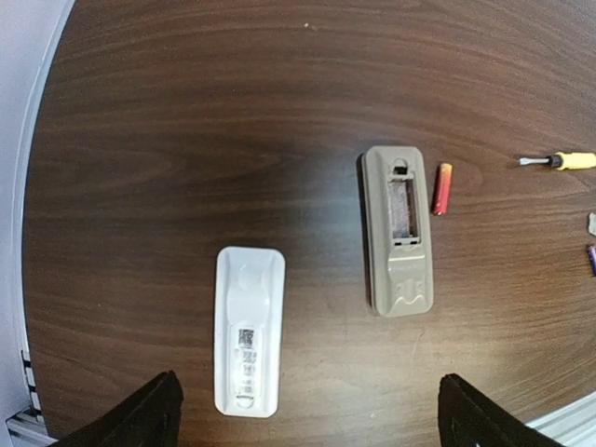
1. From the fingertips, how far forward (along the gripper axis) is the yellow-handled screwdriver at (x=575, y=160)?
About 20.8 cm.
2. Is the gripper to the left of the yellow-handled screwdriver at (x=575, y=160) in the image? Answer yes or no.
Yes.
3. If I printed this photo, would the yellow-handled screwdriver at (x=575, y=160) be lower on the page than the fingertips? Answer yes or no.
No.
